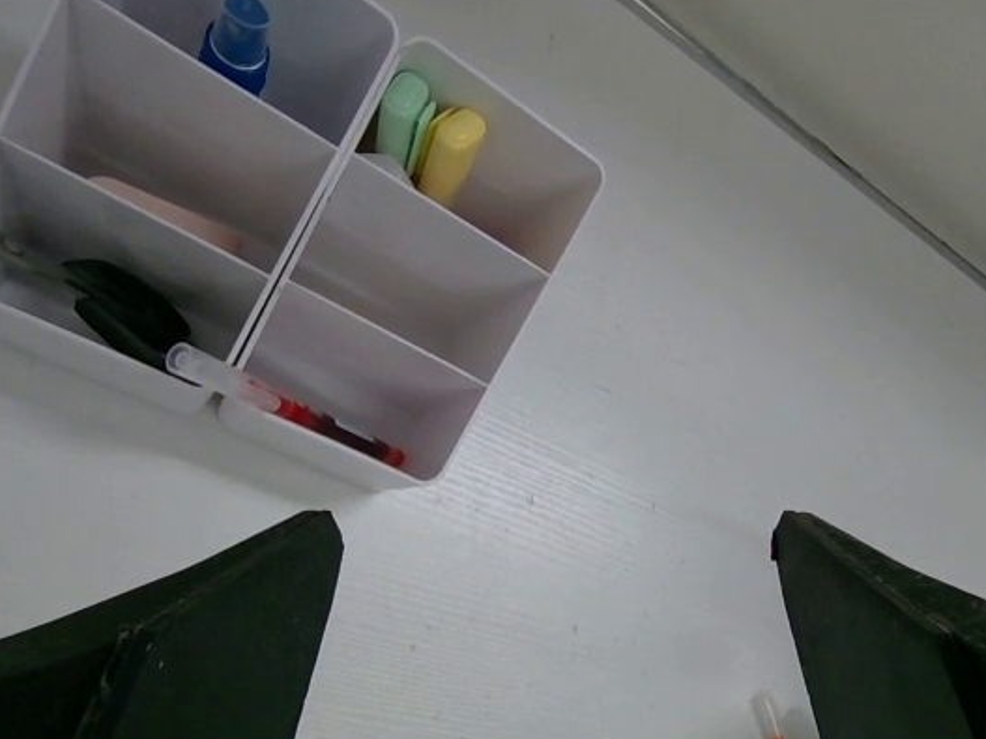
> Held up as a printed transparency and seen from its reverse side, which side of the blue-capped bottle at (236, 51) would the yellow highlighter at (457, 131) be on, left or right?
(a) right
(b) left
(b)
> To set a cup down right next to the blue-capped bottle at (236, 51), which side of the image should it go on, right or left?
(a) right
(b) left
(b)
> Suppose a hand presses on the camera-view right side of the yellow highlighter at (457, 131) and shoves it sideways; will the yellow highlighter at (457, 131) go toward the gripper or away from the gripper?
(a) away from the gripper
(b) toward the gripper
(a)
